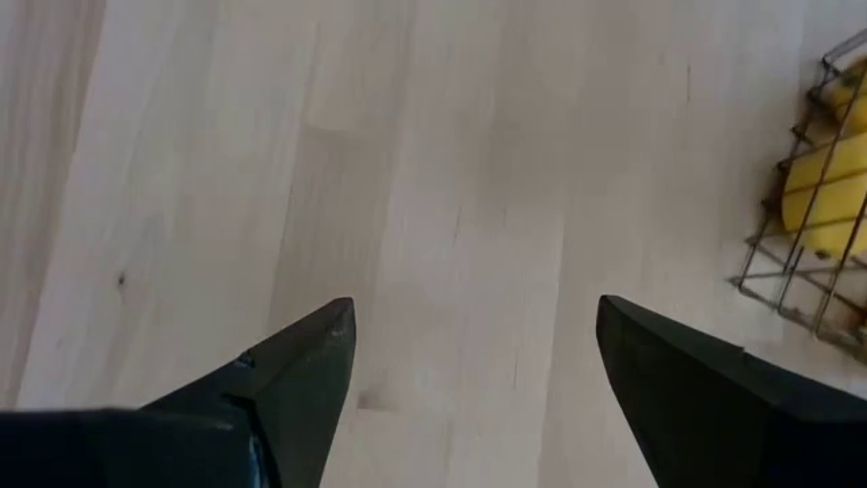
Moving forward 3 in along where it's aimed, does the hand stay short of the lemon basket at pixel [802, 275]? yes
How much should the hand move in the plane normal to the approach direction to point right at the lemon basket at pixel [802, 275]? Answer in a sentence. Aligning the claw with the lemon basket at pixel [802, 275] in the gripper's frame takes 20.7 cm to the right and 5.3 cm down.
